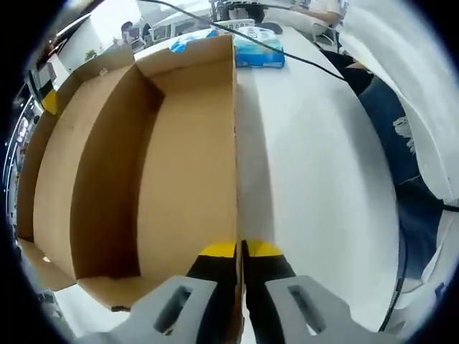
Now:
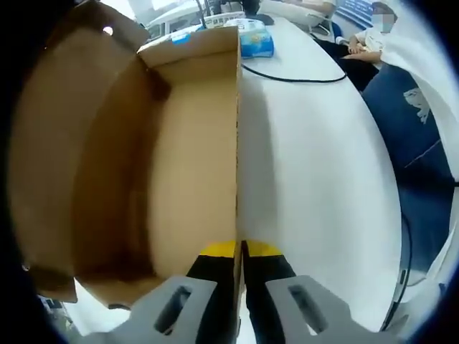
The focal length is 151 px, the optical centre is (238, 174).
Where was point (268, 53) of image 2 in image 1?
[278, 63]
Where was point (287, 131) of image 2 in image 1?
[295, 140]
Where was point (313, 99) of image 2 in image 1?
[318, 110]
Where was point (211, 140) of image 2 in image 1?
[223, 146]
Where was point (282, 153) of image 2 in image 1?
[290, 161]
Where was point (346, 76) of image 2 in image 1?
[349, 87]
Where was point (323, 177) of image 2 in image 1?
[327, 184]
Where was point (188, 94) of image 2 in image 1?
[198, 99]
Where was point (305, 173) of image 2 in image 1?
[311, 181]
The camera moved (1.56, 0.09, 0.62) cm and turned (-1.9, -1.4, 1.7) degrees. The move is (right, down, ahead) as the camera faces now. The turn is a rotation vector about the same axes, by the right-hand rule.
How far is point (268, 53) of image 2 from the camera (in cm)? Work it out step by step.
Match in image 1: (278, 63)
Lens distortion: too large to triangulate
Depth ≈ 20.4 cm
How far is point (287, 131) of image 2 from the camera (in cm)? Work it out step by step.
Match in image 1: (295, 140)
Lens distortion: small
With the camera's turn undone = (295, 140) rotated by (1.9, 1.4, -1.7) degrees = (299, 133)
Disparity in x = 299 - 287 = 12 px
Pixels from centre = 299 - 238 = 61 px
Depth = (focal length × move right - pixels from centre × move ahead) / disparity = (151 × 1.56 - 61 × 0.62) / 12 = (235.56 - 37.82) / 12 = 197.74 / 12 = 16.5 cm
